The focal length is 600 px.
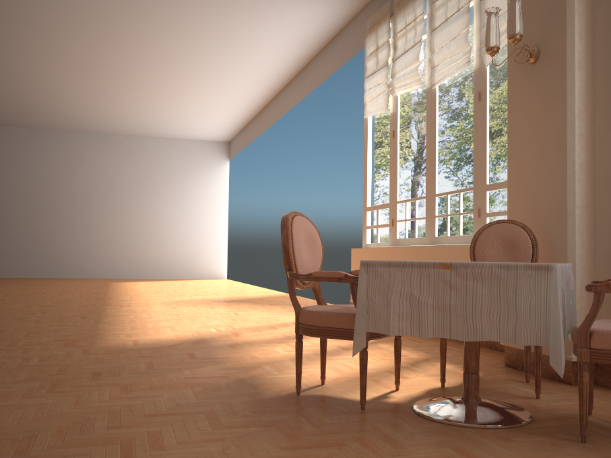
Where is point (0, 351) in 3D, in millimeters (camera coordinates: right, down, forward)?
(-2114, 847, 4089)

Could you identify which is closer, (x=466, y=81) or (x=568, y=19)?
(x=568, y=19)

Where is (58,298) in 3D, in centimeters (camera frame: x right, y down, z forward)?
(-370, 104, 886)

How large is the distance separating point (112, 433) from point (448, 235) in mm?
3959

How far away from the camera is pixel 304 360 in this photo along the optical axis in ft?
13.1

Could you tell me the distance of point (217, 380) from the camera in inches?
129

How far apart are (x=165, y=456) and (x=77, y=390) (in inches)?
45.7

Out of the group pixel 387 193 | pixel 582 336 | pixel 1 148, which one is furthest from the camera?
pixel 1 148

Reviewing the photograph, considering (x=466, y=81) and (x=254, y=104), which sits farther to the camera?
(x=254, y=104)

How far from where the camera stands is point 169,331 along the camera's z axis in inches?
211

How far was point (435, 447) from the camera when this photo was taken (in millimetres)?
2194

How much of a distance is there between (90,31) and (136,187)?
8049 mm

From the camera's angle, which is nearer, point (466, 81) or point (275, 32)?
point (466, 81)

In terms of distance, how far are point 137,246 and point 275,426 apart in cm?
1484

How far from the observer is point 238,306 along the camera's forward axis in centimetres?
802

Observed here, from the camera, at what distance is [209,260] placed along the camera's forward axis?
1711 centimetres

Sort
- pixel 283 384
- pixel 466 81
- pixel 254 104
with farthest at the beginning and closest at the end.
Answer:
pixel 254 104, pixel 466 81, pixel 283 384

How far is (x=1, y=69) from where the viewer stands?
10719 mm

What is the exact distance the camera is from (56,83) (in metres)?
11.6

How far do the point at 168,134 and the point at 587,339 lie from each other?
15.2m

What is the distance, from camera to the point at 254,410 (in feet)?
8.72

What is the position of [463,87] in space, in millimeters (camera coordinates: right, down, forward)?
(1422, -1274, 5407)

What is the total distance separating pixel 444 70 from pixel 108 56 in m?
6.49
